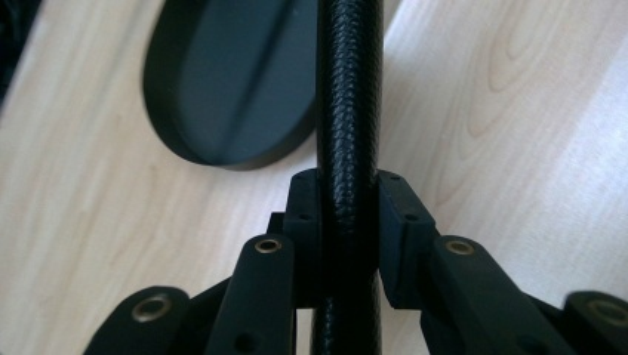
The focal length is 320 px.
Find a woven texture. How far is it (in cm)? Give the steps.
Position in the image: (350, 89)
Opposite edges: (319, 177), (375, 177)
Span in pixels = 375 - 319 = 56 px
Real span ≈ 1.7 cm
Distance = focal length * real span / span in pixels = 320 * 1.7 / 56 = 9.7 cm
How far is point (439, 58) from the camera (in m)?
0.205
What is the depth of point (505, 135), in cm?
18.8
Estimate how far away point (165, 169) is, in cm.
27.4
